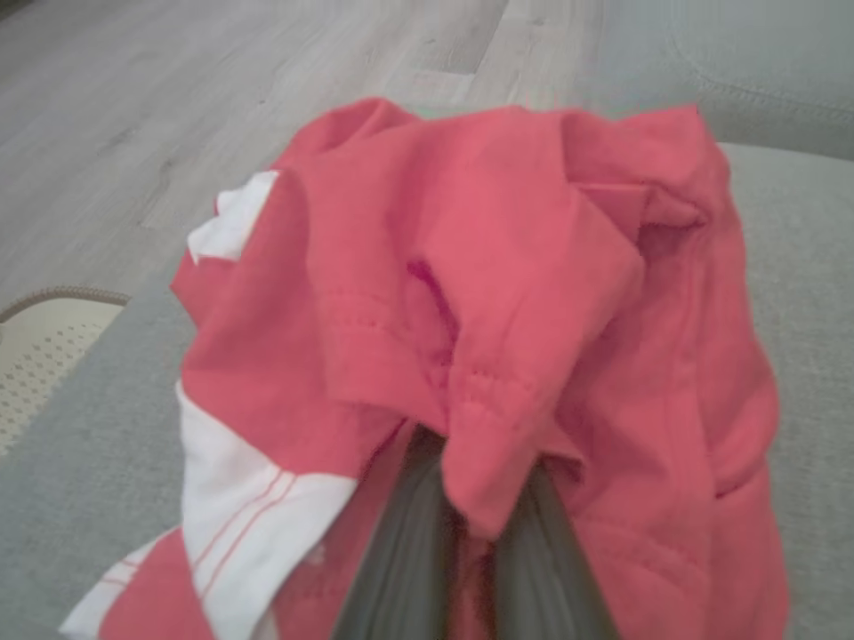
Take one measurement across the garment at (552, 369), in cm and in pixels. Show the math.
Real span ≈ 14.4 cm
Opposite edges: (181, 369), (770, 369)
Apparent span = 770 - 181 = 589 px
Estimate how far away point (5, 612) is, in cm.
11.7
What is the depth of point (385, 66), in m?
1.00
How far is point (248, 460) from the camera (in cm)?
9.5
